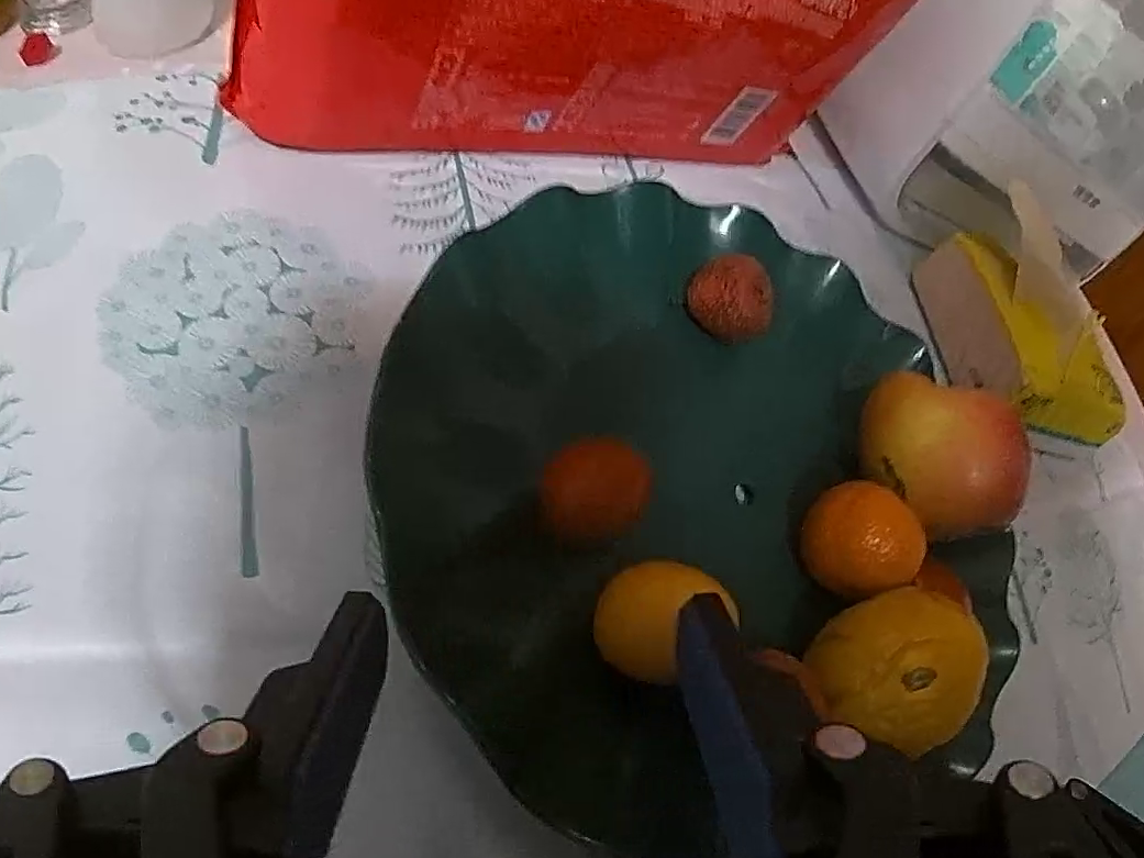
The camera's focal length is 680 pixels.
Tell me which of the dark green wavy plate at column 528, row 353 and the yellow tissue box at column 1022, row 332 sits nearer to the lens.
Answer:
the dark green wavy plate
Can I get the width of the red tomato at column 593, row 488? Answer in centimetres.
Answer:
3.0cm
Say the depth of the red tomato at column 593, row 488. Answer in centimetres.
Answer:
17.1cm
